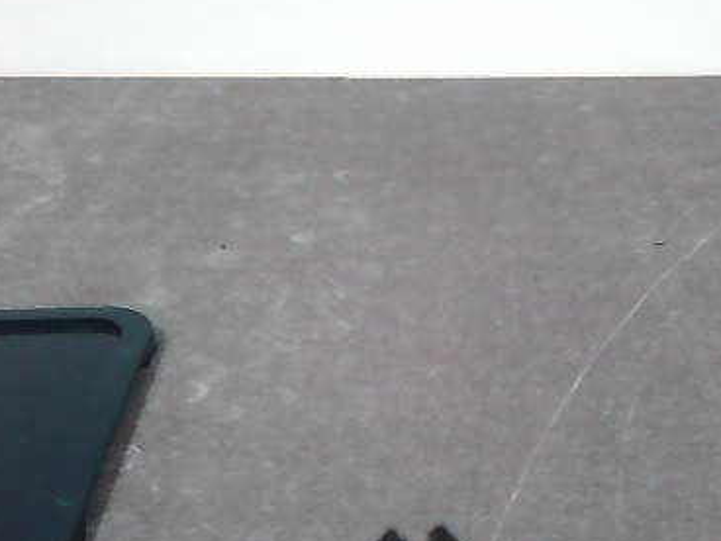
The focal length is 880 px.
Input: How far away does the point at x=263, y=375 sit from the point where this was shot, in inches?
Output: 14.0
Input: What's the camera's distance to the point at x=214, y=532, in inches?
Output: 11.0
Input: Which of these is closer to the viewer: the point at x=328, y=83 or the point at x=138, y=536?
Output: point at x=138, y=536
